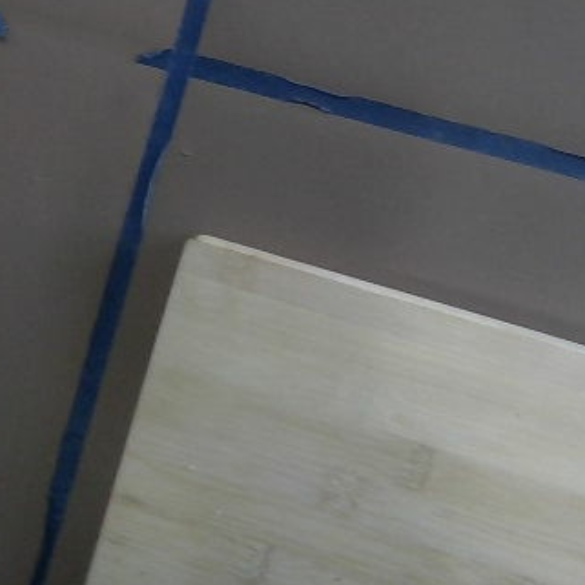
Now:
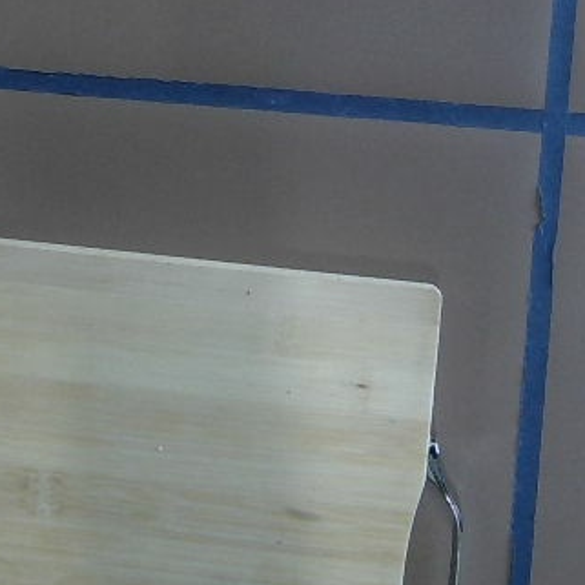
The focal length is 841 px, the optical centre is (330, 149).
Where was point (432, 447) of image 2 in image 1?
out of view
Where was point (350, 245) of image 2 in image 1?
out of view
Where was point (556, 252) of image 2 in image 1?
out of view
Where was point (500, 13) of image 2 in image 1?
out of view
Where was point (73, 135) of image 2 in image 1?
out of view
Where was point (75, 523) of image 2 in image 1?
out of view
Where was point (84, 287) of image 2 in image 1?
out of view
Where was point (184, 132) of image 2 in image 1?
out of view
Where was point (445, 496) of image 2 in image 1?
out of view
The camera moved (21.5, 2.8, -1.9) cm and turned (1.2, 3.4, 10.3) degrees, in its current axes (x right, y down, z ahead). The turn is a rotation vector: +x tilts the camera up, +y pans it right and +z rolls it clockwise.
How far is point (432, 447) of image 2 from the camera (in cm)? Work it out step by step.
Same point in image 1: out of view, so can't triangulate
Depth by eye ≈ 35.9 cm
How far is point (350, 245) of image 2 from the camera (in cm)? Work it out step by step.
Same point in image 1: out of view, so can't triangulate
Depth by eye ≈ 37.0 cm
